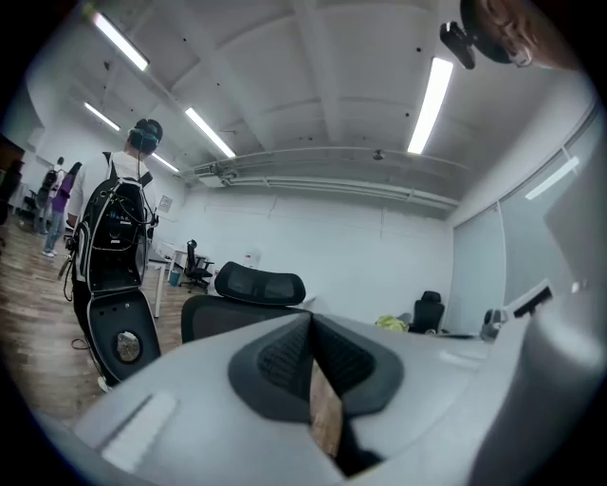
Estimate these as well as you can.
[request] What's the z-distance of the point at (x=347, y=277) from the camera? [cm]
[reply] 249.4 centimetres.
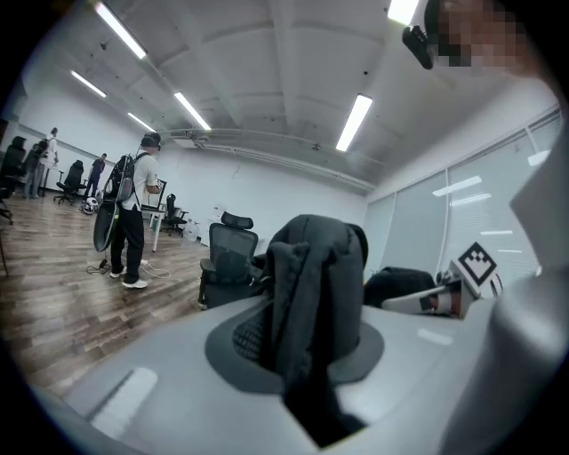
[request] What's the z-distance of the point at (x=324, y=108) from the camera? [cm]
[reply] 225.5 centimetres.
